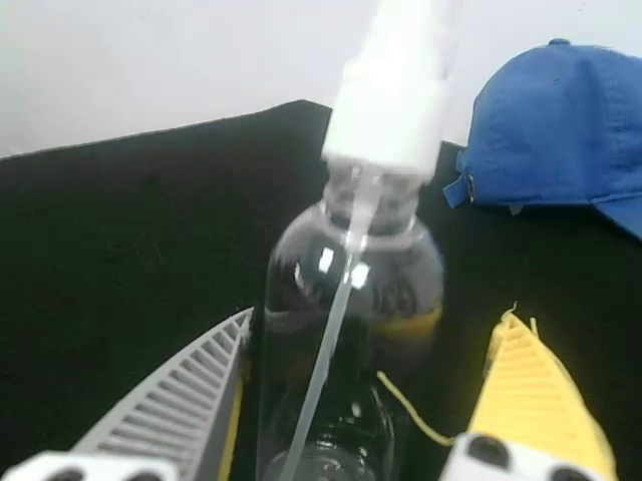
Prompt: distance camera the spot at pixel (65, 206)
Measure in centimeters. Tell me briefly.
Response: In camera coordinates, the spot at pixel (65, 206) has a depth of 32.4 cm.

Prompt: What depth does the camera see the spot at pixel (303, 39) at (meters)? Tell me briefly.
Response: The distance between the lens and the spot at pixel (303, 39) is 0.620 m.

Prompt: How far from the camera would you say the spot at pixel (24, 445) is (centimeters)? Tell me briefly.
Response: In this image, the depth of the spot at pixel (24, 445) is roughly 16.5 cm.

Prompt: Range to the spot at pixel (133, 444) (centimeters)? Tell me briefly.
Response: The spot at pixel (133, 444) appears at a camera distance of 7.8 cm.

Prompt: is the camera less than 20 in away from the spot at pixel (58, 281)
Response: Yep

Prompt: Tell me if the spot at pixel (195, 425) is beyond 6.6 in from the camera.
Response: Nope

